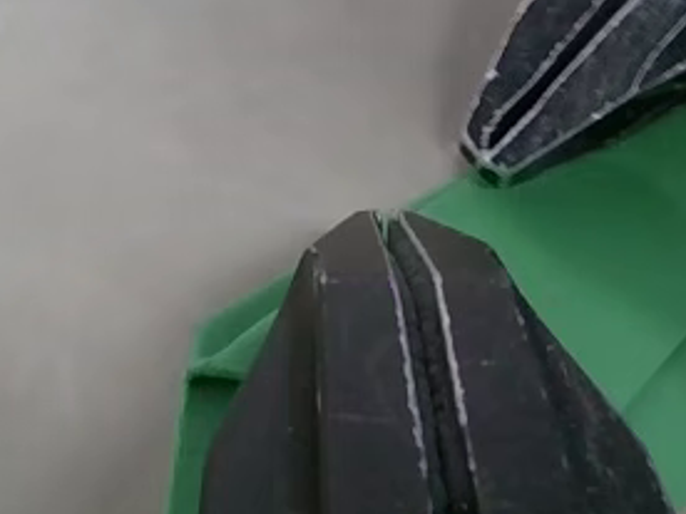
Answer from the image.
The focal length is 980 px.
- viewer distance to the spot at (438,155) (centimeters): 12
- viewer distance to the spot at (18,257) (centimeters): 10
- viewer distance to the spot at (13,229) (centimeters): 10
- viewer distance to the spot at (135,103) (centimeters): 11
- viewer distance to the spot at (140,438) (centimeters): 9
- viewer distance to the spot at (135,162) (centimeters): 11
